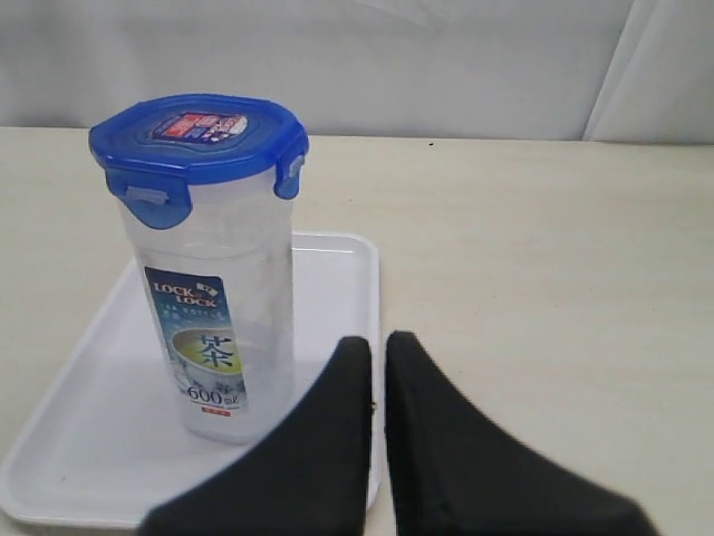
### What's the distance to the spot at (x=380, y=146) from the camera position? Tell me briefly.
The spot at (x=380, y=146) sits 0.685 metres from the camera.

### Depth reading at the spot at (x=563, y=452)? Answer in a sentence.
The z-distance from the camera to the spot at (x=563, y=452) is 0.325 metres.

### Let me know the depth of the spot at (x=555, y=394). Answer in a sentence.
Along the camera's viewing axis, the spot at (x=555, y=394) is 0.361 metres out.

### In terms of depth, which comes first from the camera: the spot at (x=509, y=324) or the spot at (x=47, y=142)? Answer in a sentence.
Of the spot at (x=509, y=324) and the spot at (x=47, y=142), the camera is closer to the spot at (x=509, y=324).

### If I'm looking through this camera, how far away is the spot at (x=290, y=42)? Answer in a sentence.
The camera sees the spot at (x=290, y=42) at a depth of 0.646 metres.

